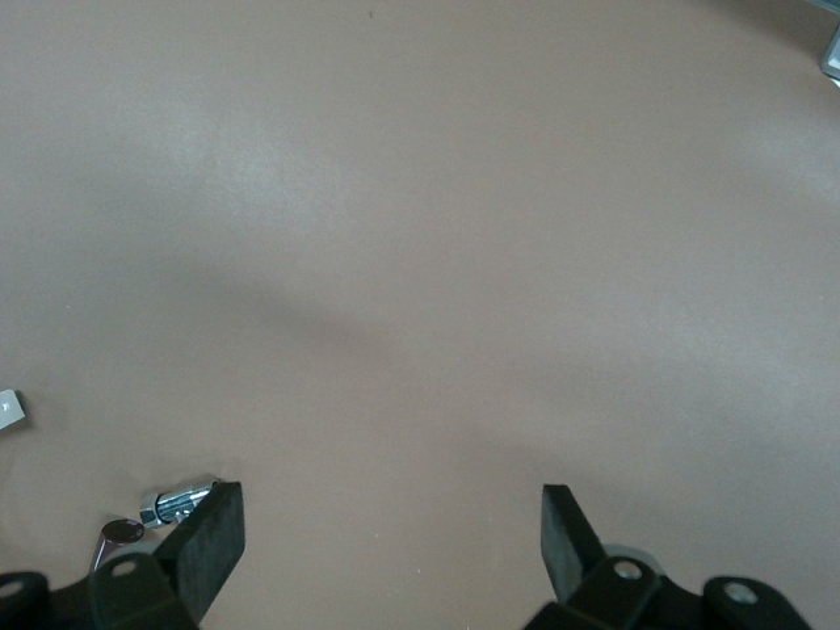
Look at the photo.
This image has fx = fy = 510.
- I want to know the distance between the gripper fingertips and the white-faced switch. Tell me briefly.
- The white-faced switch sits 0.39 meters from the gripper's fingertips.
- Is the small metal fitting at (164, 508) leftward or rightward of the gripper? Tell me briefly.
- For alignment with the small metal fitting at (164, 508), the direction of travel is left.
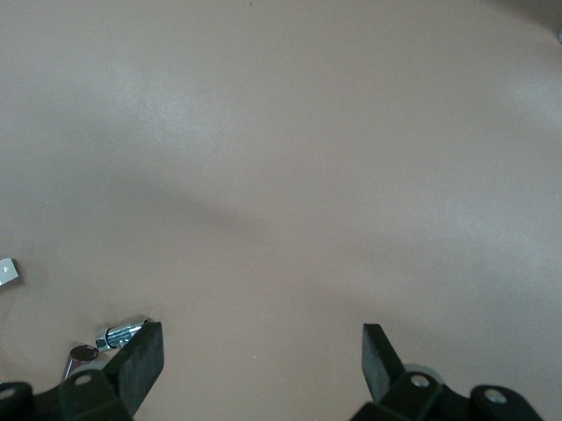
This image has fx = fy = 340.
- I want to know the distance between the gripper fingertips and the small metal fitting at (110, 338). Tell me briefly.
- The small metal fitting at (110, 338) sits 0.29 meters from the gripper's fingertips.
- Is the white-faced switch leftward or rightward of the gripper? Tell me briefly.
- For alignment with the white-faced switch, the direction of travel is left.
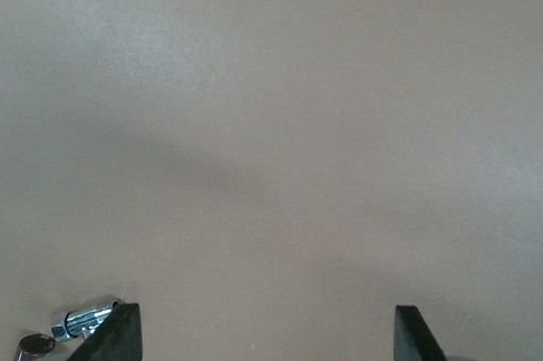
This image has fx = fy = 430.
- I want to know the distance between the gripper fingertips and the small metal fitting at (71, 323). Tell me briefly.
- The small metal fitting at (71, 323) sits 0.30 meters from the gripper's fingertips.
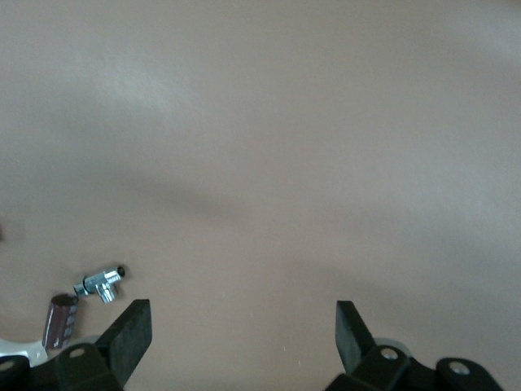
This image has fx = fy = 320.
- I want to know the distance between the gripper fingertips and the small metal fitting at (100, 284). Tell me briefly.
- The small metal fitting at (100, 284) sits 0.28 meters from the gripper's fingertips.
